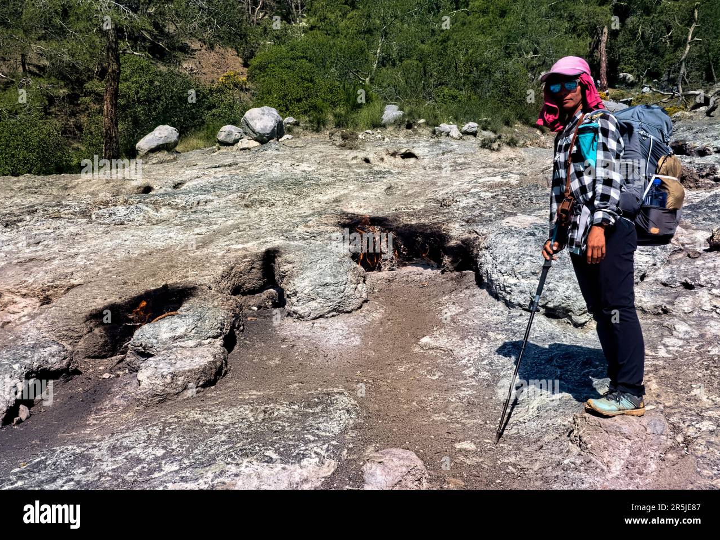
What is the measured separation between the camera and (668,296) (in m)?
4.72

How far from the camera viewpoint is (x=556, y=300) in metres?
4.81

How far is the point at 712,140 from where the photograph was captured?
24.6 feet

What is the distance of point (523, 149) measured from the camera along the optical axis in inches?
398

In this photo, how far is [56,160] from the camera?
37.3 feet

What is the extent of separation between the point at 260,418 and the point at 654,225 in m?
2.85

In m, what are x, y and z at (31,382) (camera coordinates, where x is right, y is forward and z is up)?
(-2.98, 4.73, -1.02)

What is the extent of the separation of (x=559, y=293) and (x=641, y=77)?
2108 cm

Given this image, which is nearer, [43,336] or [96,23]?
[43,336]

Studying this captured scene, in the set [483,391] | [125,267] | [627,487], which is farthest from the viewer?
[125,267]

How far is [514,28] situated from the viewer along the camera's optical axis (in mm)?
18590

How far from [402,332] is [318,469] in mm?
2275

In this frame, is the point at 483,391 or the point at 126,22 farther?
the point at 126,22

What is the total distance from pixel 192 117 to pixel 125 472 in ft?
42.6

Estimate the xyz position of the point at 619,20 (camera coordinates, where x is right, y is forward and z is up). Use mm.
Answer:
(11330, 22677, 10896)

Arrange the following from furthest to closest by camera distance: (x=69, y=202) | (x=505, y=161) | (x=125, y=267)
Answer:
(x=505, y=161) → (x=69, y=202) → (x=125, y=267)

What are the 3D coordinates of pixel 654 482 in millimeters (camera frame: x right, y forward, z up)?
(1518, 2676, -1097)

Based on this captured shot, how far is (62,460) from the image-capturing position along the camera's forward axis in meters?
3.46

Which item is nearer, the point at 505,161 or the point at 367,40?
the point at 505,161

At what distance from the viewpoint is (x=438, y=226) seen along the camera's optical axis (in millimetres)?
6602

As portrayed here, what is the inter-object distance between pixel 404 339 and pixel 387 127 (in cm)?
809
